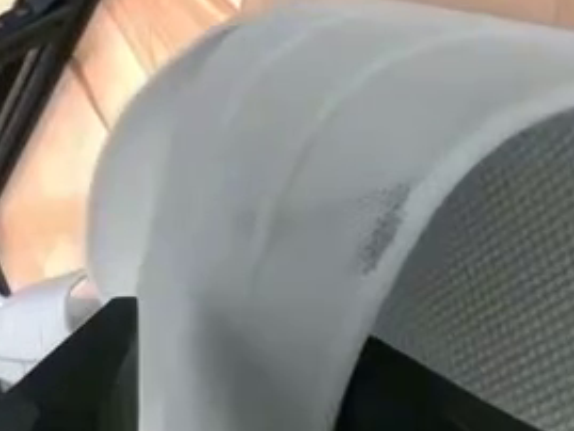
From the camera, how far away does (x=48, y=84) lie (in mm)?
503

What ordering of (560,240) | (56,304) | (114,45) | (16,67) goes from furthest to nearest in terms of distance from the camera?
1. (16,67)
2. (114,45)
3. (56,304)
4. (560,240)

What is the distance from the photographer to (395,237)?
80mm

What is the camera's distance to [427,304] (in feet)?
0.47

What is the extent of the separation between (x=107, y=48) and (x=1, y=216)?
7.56 inches

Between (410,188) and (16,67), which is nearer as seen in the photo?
(410,188)

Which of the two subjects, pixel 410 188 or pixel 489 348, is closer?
pixel 410 188

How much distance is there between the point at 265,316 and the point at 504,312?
61mm

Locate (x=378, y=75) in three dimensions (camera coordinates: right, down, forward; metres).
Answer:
(0.012, -0.019, 0.099)

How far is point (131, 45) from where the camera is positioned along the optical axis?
17.63 inches

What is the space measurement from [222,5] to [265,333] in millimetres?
332

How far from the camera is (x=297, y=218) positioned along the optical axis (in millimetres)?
96

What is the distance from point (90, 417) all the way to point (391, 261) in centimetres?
3.7

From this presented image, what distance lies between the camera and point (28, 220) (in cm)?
52.6

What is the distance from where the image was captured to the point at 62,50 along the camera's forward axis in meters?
0.49

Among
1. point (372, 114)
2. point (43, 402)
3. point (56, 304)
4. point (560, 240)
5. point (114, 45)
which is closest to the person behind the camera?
point (43, 402)

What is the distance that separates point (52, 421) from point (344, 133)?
0.05 meters

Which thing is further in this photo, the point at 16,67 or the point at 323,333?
the point at 16,67

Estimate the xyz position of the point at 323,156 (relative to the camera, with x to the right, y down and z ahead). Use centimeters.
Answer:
(0.4, -0.8, 9.6)

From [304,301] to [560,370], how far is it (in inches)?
2.65

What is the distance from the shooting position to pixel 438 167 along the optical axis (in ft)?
0.26

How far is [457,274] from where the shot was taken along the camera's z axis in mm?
142

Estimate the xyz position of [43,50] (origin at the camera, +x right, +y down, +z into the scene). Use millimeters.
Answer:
(-179, -123, 488)
